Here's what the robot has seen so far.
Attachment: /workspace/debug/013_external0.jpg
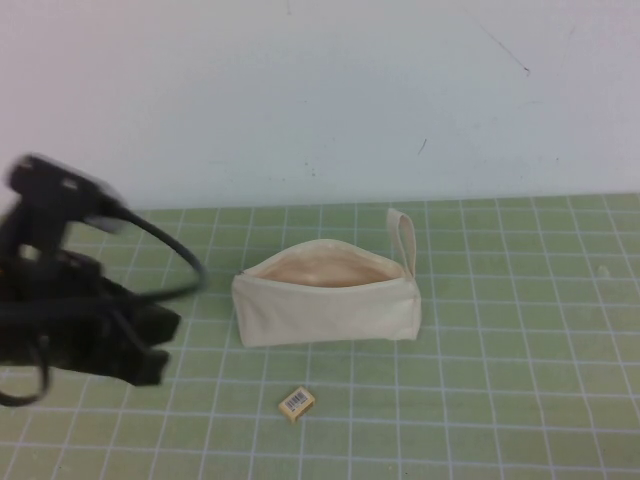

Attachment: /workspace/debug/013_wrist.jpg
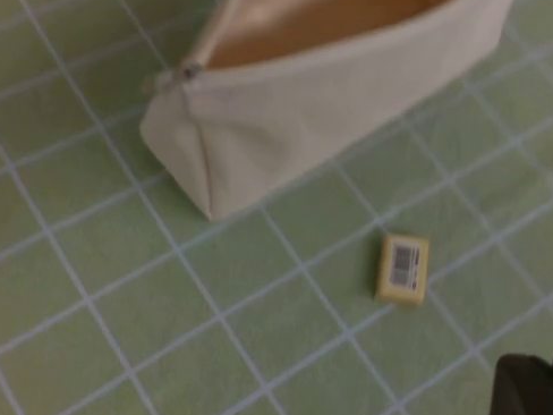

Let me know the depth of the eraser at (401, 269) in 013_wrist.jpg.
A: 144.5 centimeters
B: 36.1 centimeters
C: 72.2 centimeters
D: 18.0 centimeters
B
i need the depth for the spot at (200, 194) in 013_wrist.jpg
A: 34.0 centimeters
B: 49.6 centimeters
A
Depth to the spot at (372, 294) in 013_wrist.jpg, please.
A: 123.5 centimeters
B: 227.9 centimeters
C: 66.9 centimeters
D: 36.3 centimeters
D
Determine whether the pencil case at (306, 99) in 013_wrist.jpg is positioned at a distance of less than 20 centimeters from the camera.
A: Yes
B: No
B
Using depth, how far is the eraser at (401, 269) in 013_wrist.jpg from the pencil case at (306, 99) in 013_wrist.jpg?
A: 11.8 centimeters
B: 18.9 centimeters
A
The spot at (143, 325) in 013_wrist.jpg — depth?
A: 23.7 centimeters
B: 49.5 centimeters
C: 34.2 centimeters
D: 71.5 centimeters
C
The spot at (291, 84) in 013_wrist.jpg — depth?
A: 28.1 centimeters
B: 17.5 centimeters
A
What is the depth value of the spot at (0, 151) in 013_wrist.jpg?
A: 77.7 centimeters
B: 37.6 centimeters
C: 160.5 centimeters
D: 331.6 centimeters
B
